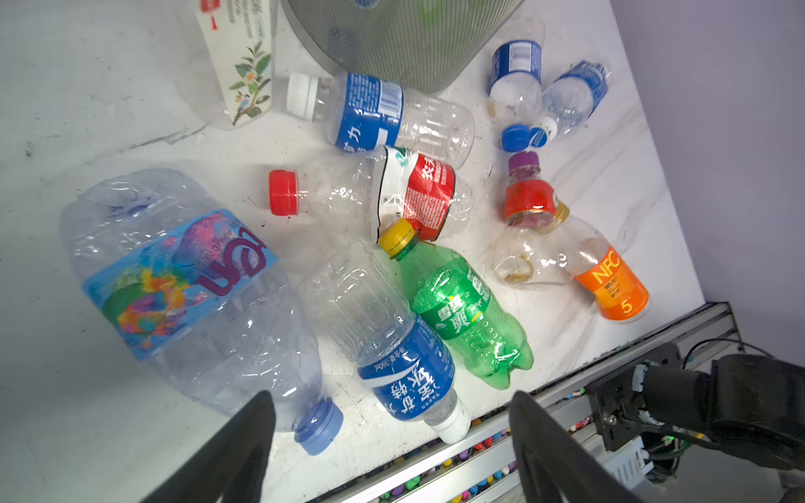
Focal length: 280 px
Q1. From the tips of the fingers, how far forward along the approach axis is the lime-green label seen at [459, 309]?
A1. 11.3 cm

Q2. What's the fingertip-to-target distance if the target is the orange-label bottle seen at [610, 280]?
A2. 32.5 cm

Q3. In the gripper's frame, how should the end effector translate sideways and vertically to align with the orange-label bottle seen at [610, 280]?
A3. 24.2 cm right / 8.3 cm down

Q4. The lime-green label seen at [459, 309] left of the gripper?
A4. No

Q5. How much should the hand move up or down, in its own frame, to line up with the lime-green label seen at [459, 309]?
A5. 5.0 cm down

